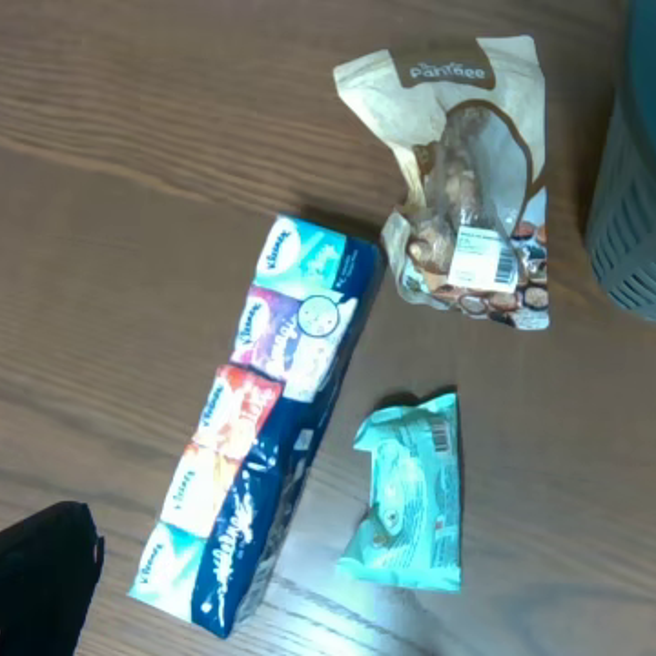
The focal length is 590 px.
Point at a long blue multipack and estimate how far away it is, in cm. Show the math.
Pixel: (237, 483)
Endpoints: (185, 618), (337, 234)
Size in the image = √((337 − 185)² + (618 − 234)²) = 413 px
Physical size ≈ 26.0 cm
Distance = focal length × physical size ÷ size in the image = 590 × 26.0 ÷ 413 = 37.1 cm
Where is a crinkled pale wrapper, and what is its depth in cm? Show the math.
Pixel: (403, 112)
Endpoints: (438, 70), (451, 307)
Size in the image = √((451 − 438)² + (307 − 70)²) = 237 px
Physical size ≈ 16.3 cm
Distance = focal length × physical size ÷ size in the image = 590 × 16.3 ÷ 237 = 40.6 cm
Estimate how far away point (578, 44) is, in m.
0.448
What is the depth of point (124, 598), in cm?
42.8
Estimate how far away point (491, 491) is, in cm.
41.1
